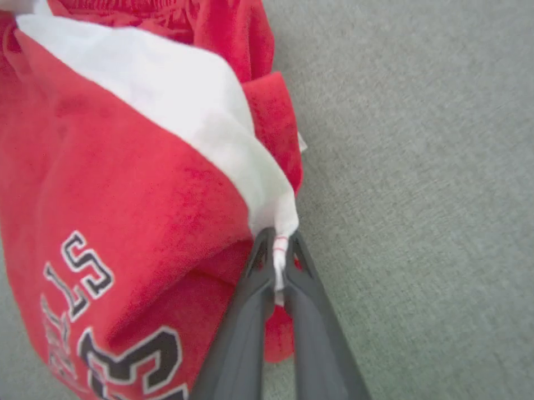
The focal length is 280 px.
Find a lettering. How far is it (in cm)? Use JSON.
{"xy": [118, 370], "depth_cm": 7.0}
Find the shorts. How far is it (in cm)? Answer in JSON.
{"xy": [107, 185], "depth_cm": 8.5}
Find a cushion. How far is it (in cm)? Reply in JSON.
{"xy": [455, 168], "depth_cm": 13.5}
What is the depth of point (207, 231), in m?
0.080
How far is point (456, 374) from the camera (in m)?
0.115
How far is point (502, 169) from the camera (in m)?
0.134
